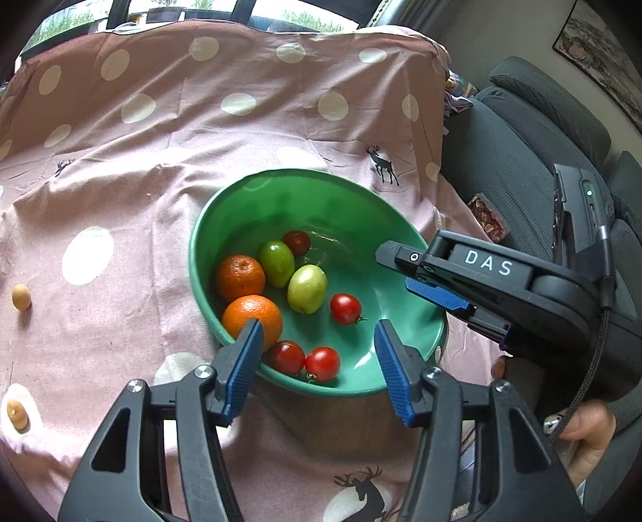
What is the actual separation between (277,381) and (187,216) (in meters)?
0.172

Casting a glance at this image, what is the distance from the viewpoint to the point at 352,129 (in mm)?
467

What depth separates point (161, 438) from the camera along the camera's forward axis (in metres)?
0.055

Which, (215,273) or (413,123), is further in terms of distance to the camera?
(413,123)

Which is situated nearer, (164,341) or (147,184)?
(164,341)

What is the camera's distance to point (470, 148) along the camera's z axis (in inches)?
21.94

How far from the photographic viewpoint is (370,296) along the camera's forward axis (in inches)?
10.11

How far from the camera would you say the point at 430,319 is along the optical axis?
0.187 meters

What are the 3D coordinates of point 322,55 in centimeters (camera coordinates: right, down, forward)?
(0.1, -49.0, 43.0)

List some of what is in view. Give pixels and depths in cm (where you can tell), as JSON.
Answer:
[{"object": "grey armchair", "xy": [522, 141]}, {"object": "green bowl", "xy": [370, 361], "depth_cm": 20.7}, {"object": "cloth", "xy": [161, 133], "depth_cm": 29.4}, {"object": "snack packet", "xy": [488, 217], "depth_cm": 48.5}]

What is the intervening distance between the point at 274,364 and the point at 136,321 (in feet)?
0.395

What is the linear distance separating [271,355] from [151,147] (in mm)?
343

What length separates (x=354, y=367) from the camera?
0.204 meters

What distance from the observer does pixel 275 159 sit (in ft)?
1.174

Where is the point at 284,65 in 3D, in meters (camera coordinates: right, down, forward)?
(-0.083, -0.435, 0.411)

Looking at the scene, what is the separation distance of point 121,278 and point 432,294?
271 mm

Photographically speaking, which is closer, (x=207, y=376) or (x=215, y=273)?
(x=207, y=376)

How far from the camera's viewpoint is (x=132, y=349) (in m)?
0.143
